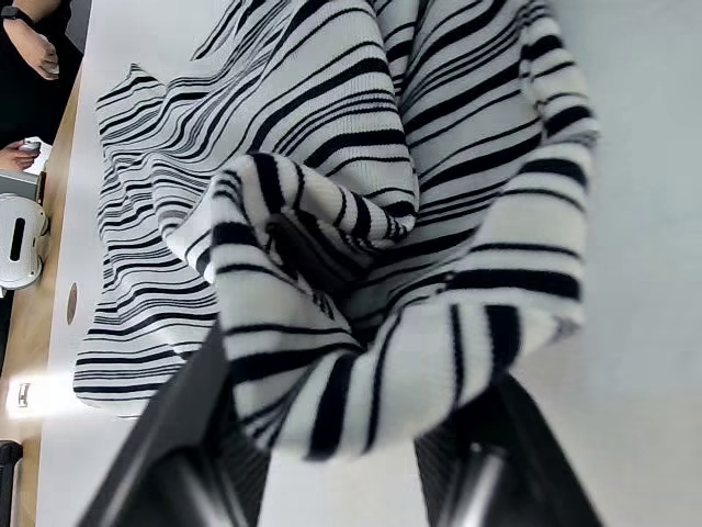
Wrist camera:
Taking depth into account, what's the distance between the surface at (342, 31) and the surface at (342, 508)?
16.1 cm
Can you tell how far the surface at (498, 113) is from the camera?
9.3 cm
The surface at (397, 193) is how far from the camera?
9.2 cm
What's the depth to the surface at (363, 96)?
9.9 cm
From this vantage point, how far off is the surface at (518, 249)?
6.2 cm
